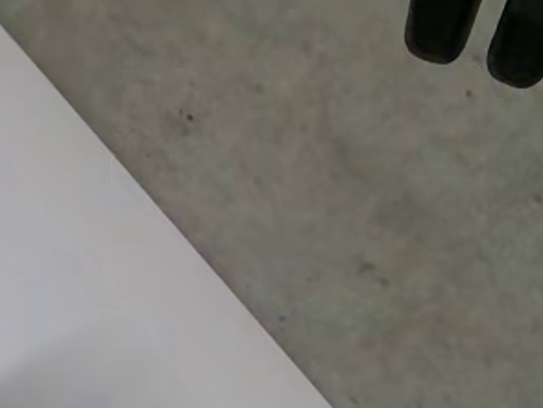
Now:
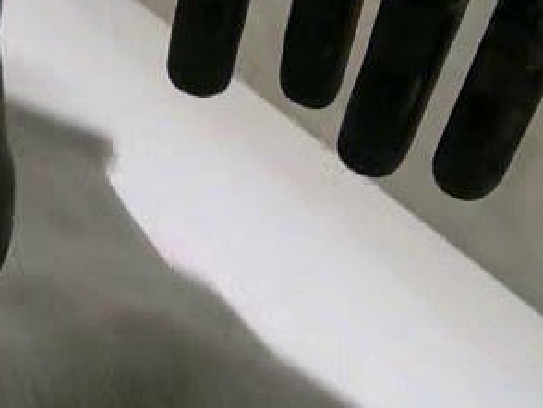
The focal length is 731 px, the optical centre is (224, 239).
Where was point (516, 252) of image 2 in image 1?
[64, 50]
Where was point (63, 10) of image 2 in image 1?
out of view
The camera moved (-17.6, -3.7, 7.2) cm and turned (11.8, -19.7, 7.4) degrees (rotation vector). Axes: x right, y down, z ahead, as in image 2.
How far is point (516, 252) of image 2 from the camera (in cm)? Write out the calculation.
In image 1: (64, 50)
Lens distortion: small
With the camera's turn undone = (64, 50) rotated by (-11.8, 19.7, -7.4) degrees = (307, 213)
Disparity in x = 307 − 516 = -209 px
Pixels from centre = 307 − 224 = 83 px
Depth = (focal length × move right − pixels from centre × move ahead) ÷ disparity = (731 × (-17.6) − 83 × 7.2) ÷ (-209) = (-12865.6 − 597.6) ÷ (-209) = -13463.2 ÷ (-209) = 64.4 cm
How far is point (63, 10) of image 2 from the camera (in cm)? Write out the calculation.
In image 1: out of view, so can't triangulate
Depth by eye ≈ 70.3 cm
